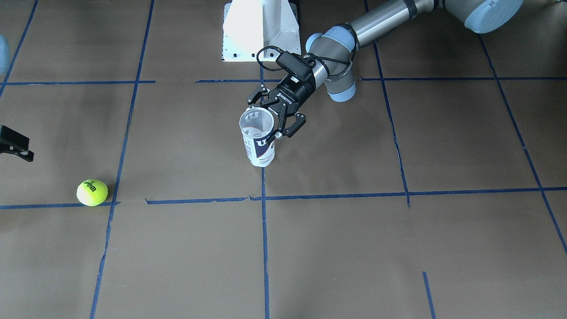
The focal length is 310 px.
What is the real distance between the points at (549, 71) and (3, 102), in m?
1.782
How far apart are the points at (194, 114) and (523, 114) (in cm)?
105.6
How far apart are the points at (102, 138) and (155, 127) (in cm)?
14.9
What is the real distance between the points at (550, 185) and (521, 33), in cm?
61.0
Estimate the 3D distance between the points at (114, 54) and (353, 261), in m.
0.985
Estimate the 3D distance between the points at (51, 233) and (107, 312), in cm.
25.5
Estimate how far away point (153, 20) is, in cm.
107.7
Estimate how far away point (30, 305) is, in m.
0.704
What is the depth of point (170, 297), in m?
0.726
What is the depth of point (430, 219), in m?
0.830
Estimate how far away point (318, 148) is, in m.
0.904
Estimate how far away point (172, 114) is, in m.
0.928
